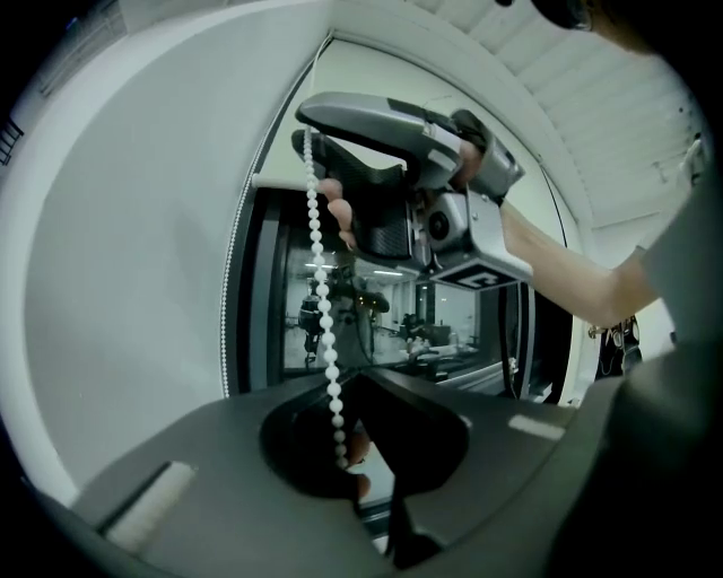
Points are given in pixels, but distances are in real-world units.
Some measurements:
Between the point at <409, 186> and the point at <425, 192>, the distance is 1.4 centimeters.
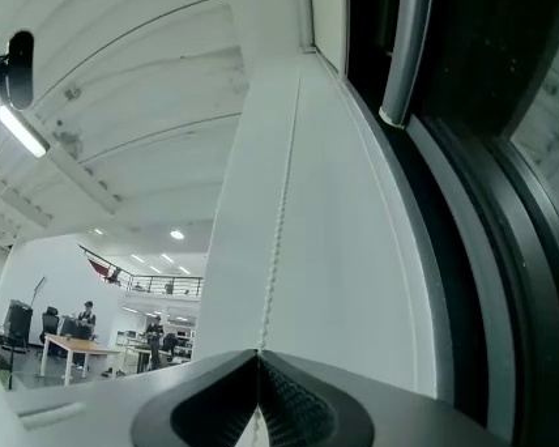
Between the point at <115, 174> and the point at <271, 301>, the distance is 212.7 centimeters.
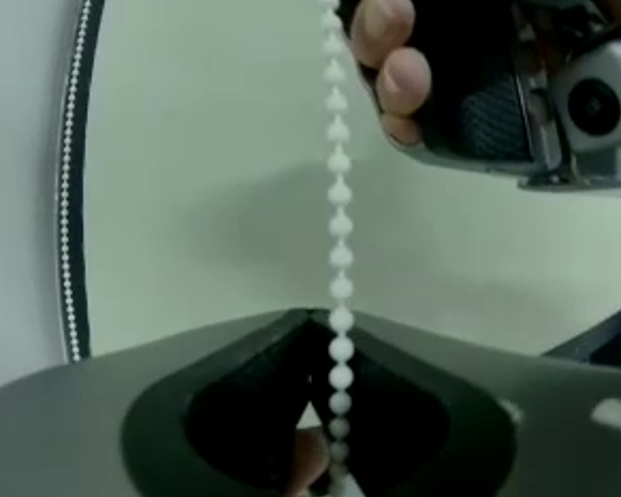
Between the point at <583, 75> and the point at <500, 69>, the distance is 3.2 centimeters.
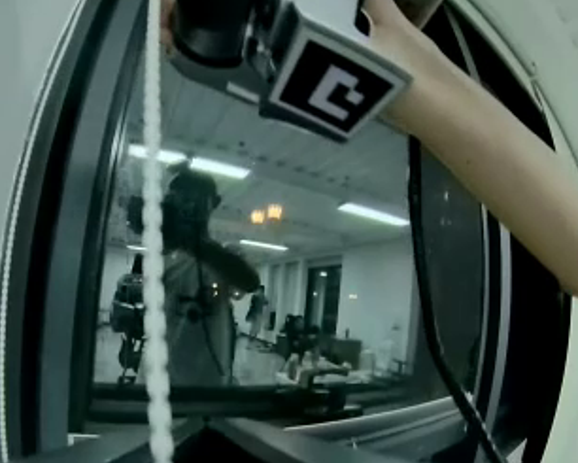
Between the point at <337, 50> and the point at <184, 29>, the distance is 8.7 centimeters.
